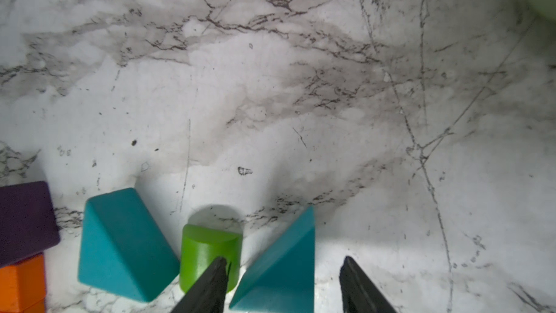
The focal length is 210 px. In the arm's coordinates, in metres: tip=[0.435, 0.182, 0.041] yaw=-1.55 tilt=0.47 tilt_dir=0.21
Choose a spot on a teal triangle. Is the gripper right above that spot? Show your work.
Teal triangle: at (282, 272)
Where the gripper would land: (287, 273)
Gap right in the image: about -0.002 m
Gap up in the image: about 0.002 m
Image right, in the arm's axes = (cos(yaw), sin(yaw)) = (cos(-1.55), sin(-1.55)) = (0.021, -1.000)
Image up, in the arm's axes = (-sin(yaw), cos(yaw)) = (1.000, 0.021)
Move = gap right * image right + gap up * image up = -0.002 * (0.021, -1.000) + 0.002 * (1.000, 0.021) = (0.002, 0.002) m
Target = tip + move = (0.435, 0.182) + (0.002, 0.002) = (0.437, 0.184) m
Distance to move = sqrt(0.002^2 + 0.002^2) = 0.003 m
Lined up (within 0.02 m)? 0.003 < 0.02, so yes
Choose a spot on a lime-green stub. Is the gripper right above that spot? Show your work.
Lime-green stub: at (206, 252)
Where the gripper would land: (287, 273)
Gap right in the image: about -0.045 m
Gap up in the image: about 0.003 m
Image right, in the arm's axes = (cos(yaw), sin(yaw)) = (cos(-1.55), sin(-1.55)) = (0.021, -1.000)
Image up, in the arm's axes = (-sin(yaw), cos(yaw)) = (1.000, 0.021)
Move = gap right * image right + gap up * image up = -0.045 * (0.021, -1.000) + 0.003 * (1.000, 0.021) = (0.002, 0.045) m
Target = tip + move = (0.435, 0.182) + (0.002, 0.045) = (0.437, 0.227) m
Distance to move = sqrt(0.002^2 + 0.045^2) = 0.045 m
Lined up (within 0.02 m)? 0.045 >= 0.02, so no
